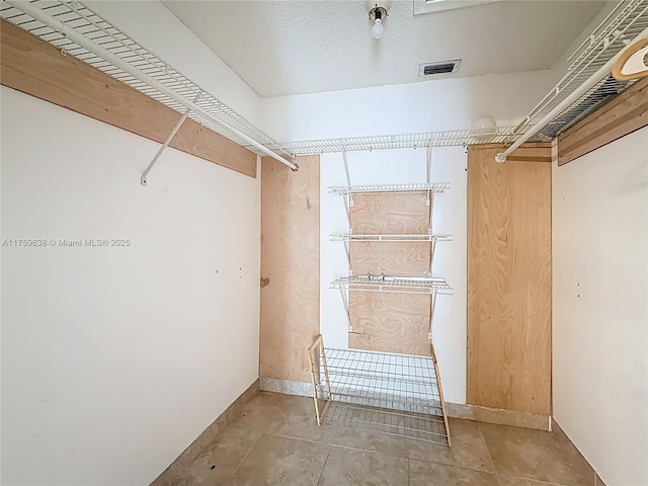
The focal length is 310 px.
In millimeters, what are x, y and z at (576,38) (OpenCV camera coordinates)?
(1457, -1177, 1782)

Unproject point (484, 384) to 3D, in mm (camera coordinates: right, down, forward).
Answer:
(1148, 1011, 2211)

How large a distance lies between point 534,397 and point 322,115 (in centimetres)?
258

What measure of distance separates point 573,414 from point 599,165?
1424 millimetres

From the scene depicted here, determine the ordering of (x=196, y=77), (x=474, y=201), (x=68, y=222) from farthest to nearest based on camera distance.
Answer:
(x=474, y=201), (x=196, y=77), (x=68, y=222)

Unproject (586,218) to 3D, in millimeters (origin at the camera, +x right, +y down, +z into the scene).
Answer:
(1445, -136, 1699)

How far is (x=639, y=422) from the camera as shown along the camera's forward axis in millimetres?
1298

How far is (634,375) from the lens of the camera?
52.6 inches

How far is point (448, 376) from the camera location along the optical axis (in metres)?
2.28

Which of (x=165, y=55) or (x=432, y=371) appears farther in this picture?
(x=432, y=371)

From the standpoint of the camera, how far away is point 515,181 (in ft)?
7.03

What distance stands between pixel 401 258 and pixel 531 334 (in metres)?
1.01

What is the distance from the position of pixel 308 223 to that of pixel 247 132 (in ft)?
2.73

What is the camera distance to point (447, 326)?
89.5 inches

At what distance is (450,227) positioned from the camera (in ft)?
7.40

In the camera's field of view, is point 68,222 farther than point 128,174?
No

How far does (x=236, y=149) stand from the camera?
2.25 meters

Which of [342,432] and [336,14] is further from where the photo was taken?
[342,432]

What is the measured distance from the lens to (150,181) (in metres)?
1.52

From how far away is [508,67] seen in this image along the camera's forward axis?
2.10 meters

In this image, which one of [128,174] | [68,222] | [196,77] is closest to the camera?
[68,222]

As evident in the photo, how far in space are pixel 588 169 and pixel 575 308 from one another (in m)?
0.79

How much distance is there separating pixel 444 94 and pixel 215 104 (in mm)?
1635
